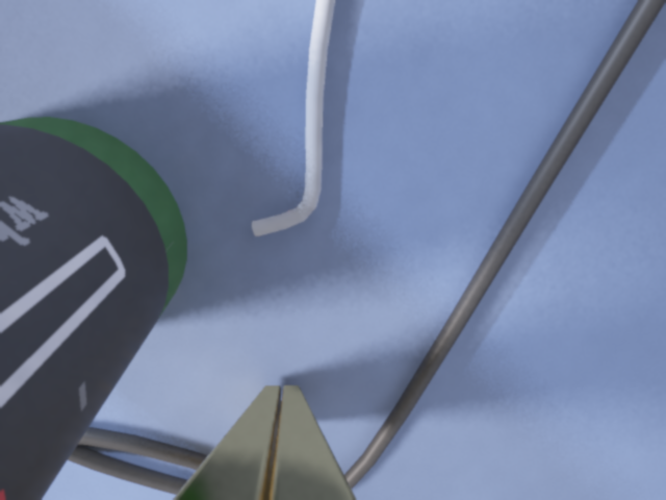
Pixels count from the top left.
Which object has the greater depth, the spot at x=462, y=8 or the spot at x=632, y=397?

It's the spot at x=632, y=397.

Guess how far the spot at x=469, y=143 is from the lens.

Somewhere near 4.1 inches.

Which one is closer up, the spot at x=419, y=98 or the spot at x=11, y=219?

The spot at x=11, y=219 is closest.

